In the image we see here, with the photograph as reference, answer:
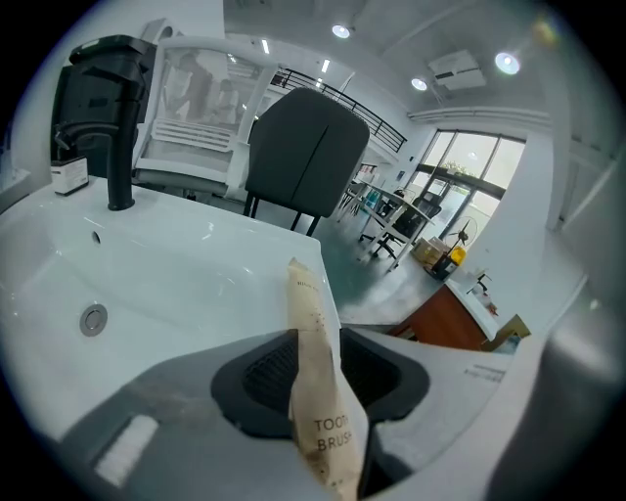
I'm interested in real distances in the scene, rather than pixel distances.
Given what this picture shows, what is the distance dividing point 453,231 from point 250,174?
4.115 m

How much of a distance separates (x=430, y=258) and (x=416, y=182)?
2.609m

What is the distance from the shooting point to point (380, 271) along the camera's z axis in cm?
141.1

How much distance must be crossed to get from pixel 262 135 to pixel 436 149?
17.728 feet

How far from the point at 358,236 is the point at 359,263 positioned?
0.761m

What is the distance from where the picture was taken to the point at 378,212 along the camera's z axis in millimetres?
1765

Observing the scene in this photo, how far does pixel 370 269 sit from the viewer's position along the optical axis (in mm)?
1342

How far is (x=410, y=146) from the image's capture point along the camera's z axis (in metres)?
3.646

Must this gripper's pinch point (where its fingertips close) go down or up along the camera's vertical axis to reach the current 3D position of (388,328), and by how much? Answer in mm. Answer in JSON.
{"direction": "down", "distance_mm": 447}

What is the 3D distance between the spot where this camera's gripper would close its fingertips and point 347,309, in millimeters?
764

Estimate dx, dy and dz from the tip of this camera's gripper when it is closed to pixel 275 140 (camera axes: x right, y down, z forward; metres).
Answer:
(-0.133, -0.396, 0.263)

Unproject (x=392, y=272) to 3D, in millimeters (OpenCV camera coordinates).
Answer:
(862, 215, 1557)

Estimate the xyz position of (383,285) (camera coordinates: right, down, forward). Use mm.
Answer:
(601, 283, 1236)

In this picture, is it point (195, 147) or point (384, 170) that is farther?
point (384, 170)

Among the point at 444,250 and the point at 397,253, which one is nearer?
the point at 397,253

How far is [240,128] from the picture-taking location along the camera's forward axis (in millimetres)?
391

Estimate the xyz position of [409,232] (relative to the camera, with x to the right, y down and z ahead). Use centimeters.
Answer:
(99.3, -22.8, 142.1)

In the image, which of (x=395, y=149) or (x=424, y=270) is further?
(x=395, y=149)

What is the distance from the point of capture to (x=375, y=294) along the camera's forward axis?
105.9cm

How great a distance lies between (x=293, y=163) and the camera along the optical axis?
0.436m

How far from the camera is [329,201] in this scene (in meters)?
0.564

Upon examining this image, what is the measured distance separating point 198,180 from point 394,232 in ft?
4.851

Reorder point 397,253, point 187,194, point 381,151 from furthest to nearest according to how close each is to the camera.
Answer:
point 381,151
point 397,253
point 187,194

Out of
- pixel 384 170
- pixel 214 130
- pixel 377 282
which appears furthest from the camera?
pixel 384 170

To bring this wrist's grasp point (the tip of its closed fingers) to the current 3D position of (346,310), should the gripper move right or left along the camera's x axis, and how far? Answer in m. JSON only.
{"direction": "right", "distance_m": 0.162}

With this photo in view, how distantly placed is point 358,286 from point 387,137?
5.195 m

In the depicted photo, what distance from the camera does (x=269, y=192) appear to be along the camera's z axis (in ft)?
1.615
